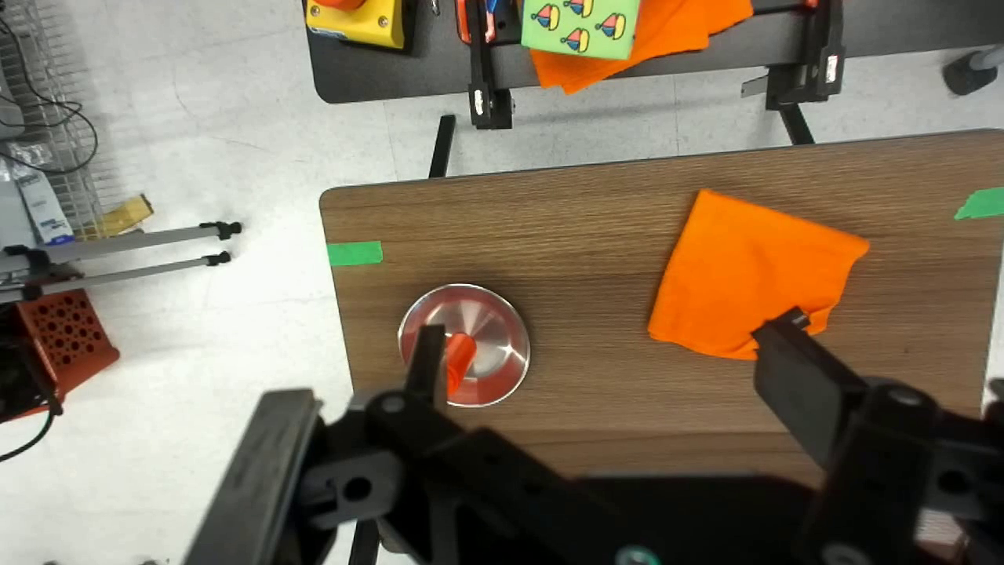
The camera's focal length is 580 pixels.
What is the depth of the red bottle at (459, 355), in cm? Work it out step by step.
Physical span ~ 6.3 cm
Opposite edges: (453, 394), (463, 334)
Span in the image = sqrt((463 - 453)**2 + (394 - 334)**2) = 61 px
Distance from the camera = focal length * physical span / span in the image = 580 * 6.3 / 61 = 59.9 cm
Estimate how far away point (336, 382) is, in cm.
153.2
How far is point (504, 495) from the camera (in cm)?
8.4
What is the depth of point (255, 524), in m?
0.083
